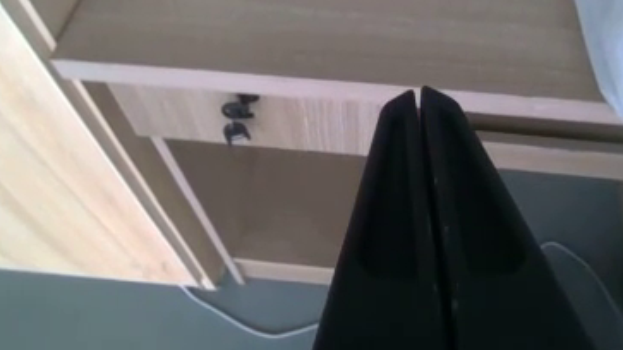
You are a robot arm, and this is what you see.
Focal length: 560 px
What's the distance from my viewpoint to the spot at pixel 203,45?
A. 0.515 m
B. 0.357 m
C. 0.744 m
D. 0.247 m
A
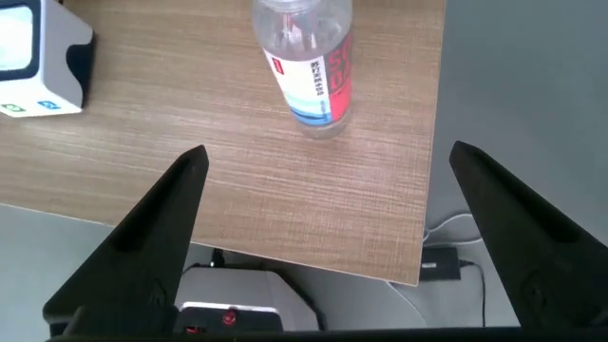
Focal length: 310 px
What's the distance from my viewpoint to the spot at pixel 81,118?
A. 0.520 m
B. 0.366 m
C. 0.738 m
B
